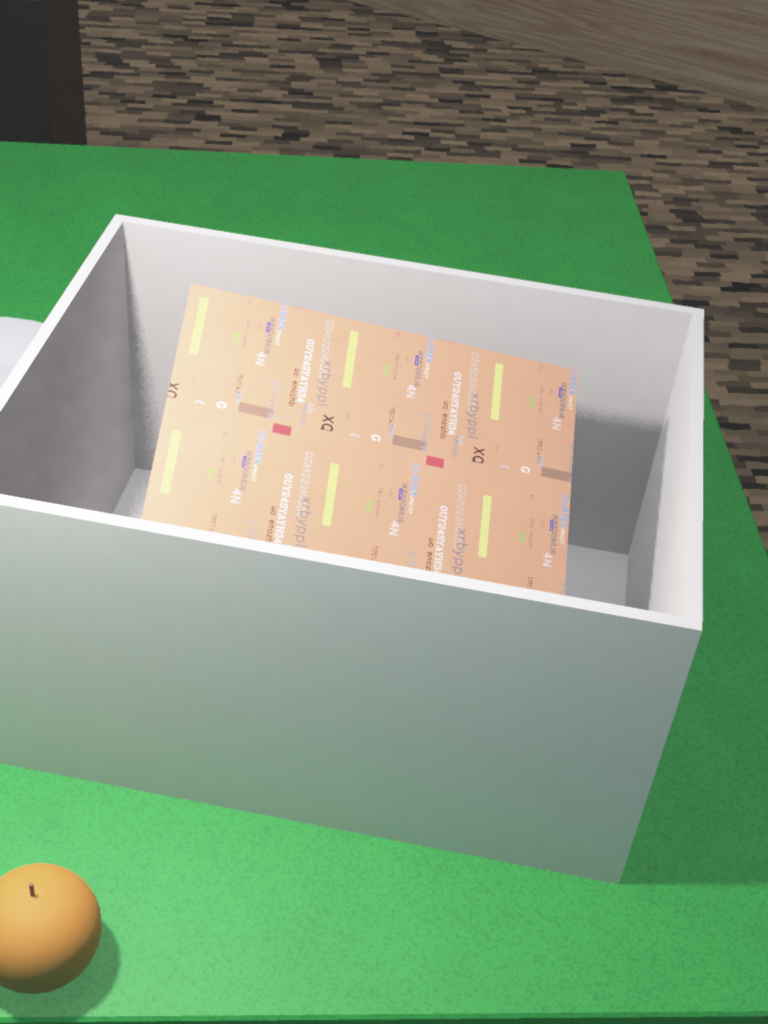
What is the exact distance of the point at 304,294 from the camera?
3.142 feet

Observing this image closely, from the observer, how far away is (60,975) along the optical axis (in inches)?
28.78

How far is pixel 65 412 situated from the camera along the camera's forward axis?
2.938 feet

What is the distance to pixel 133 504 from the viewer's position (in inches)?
41.59

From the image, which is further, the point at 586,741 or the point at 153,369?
the point at 153,369

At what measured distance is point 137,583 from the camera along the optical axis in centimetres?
74.4

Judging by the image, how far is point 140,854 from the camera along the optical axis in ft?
2.72

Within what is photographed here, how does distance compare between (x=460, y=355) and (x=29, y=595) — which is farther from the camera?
(x=460, y=355)

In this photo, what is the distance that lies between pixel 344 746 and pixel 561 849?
0.15 m

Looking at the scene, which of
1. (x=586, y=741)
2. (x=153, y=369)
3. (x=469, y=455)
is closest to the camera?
(x=586, y=741)

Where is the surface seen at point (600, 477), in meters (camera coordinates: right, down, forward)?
(0.157, -0.025, 1.015)

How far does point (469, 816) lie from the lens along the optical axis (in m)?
0.82

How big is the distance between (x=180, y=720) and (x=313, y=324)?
245 mm

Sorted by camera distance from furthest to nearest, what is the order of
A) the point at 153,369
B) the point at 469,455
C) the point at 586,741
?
the point at 153,369 → the point at 469,455 → the point at 586,741

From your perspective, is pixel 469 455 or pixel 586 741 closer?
pixel 586 741

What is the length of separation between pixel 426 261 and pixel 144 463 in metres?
0.41

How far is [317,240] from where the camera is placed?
1372mm

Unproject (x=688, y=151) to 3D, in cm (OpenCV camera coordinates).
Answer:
(70.3, -83.2, 322.9)

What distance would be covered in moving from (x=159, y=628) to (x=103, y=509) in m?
0.28

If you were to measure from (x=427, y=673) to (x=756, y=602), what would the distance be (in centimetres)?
38.0

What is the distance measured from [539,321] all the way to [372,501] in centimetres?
22.1

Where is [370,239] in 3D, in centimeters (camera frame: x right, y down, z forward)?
(-1.3, -26.9, 138.1)

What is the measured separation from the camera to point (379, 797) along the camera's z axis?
32.54 inches
